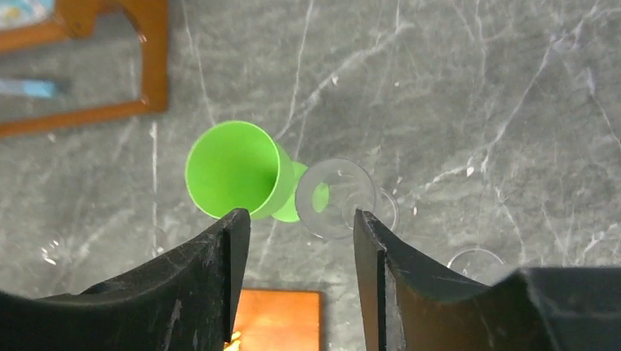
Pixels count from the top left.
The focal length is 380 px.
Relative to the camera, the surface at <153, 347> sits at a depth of 2.4 inches.
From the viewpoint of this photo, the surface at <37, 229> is 22.1 inches away.
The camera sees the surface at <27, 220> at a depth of 22.3 inches.
